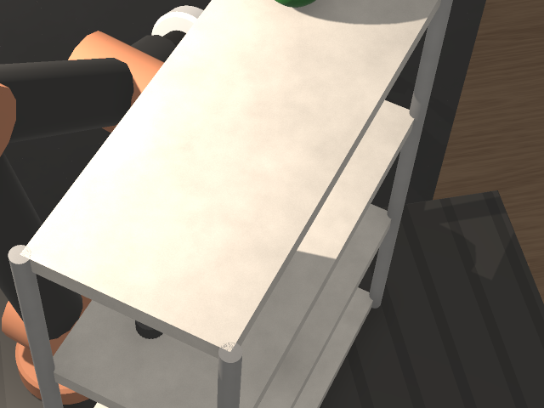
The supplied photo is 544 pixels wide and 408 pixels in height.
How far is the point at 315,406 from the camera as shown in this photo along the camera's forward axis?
1.370m

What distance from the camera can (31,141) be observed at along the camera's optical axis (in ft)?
5.222

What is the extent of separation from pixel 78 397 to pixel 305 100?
0.564 metres

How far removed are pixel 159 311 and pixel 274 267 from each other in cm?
9.0

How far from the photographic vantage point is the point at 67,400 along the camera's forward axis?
1364mm

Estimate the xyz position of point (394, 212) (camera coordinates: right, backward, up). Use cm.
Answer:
(13.4, -130.6, -0.9)

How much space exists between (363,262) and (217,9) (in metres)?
0.382

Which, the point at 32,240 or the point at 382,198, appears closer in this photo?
the point at 32,240

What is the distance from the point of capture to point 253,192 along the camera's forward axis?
2.957ft

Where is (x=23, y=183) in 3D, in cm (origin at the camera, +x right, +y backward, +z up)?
(-34.6, -165.9, 2.9)

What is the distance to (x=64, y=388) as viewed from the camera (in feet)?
4.424

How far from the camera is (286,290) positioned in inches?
41.53

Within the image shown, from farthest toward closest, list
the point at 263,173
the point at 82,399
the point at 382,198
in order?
the point at 382,198 → the point at 82,399 → the point at 263,173

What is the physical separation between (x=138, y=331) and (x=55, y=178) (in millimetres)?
688

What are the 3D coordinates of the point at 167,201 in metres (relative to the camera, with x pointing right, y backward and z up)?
(-0.078, -0.893, 0.002)

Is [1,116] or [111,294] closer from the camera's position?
[111,294]

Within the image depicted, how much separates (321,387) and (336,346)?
57 millimetres

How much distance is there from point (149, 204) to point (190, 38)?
0.565 feet

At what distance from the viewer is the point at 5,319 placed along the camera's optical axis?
130.5cm

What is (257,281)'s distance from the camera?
2.805ft

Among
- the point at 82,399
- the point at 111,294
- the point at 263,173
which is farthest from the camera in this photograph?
the point at 82,399

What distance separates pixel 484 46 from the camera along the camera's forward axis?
2573 mm

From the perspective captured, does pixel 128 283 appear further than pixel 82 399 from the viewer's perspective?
No
